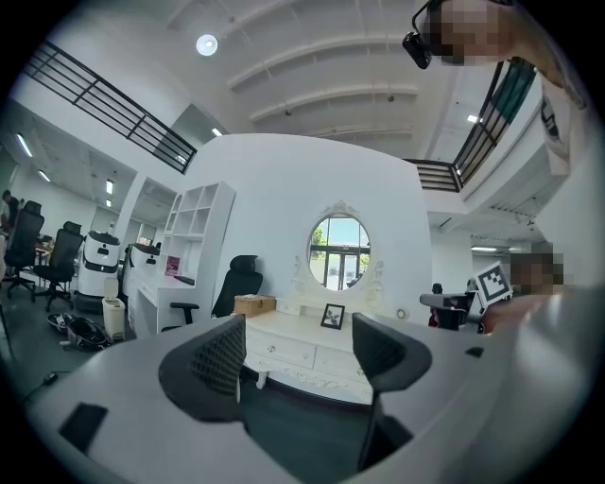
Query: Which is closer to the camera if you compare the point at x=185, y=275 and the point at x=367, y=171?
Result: point at x=367, y=171
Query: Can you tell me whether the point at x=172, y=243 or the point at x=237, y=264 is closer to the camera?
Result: point at x=237, y=264
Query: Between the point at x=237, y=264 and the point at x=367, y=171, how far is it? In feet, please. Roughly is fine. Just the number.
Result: 5
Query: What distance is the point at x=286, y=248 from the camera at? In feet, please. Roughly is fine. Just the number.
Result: 4
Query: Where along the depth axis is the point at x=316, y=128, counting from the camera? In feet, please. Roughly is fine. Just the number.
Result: 13
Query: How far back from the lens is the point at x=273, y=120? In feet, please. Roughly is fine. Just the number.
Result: 13
